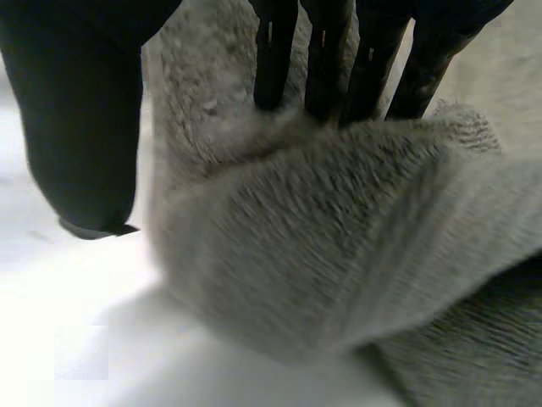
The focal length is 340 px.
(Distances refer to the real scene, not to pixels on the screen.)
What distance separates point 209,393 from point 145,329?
0.039 m
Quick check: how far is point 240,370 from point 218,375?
0.009 m
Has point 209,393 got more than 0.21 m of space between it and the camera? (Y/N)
N
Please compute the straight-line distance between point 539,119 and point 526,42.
0.126 m
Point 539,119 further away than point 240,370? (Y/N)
Y
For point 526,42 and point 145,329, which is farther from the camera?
point 526,42
